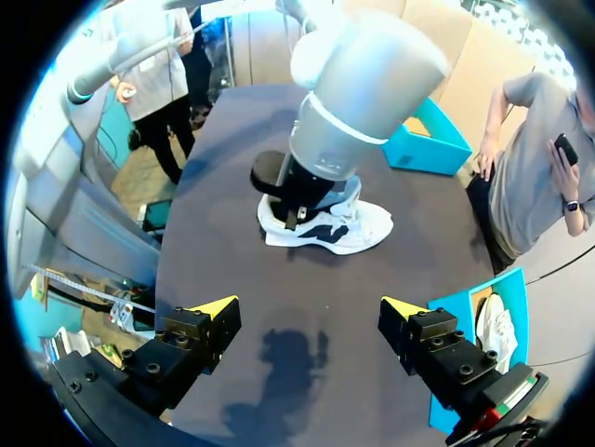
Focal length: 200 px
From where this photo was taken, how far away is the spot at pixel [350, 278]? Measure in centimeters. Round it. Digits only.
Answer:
40
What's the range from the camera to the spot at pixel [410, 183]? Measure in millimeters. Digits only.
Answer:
536
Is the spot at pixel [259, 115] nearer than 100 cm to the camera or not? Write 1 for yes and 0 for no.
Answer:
1
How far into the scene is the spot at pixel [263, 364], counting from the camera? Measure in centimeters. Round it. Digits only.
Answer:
31
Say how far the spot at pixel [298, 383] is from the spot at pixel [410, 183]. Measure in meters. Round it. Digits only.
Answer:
0.60
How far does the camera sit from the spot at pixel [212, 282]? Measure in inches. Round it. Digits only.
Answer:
15
